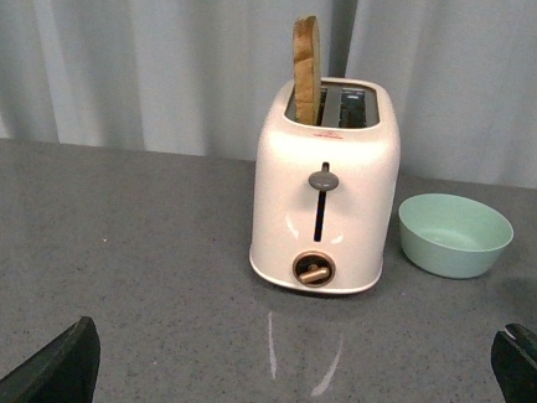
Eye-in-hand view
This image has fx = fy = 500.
26 centimetres of clearance, enough for the mint bowl?
Yes.
Camera distance of the mint bowl?
59.3 centimetres.
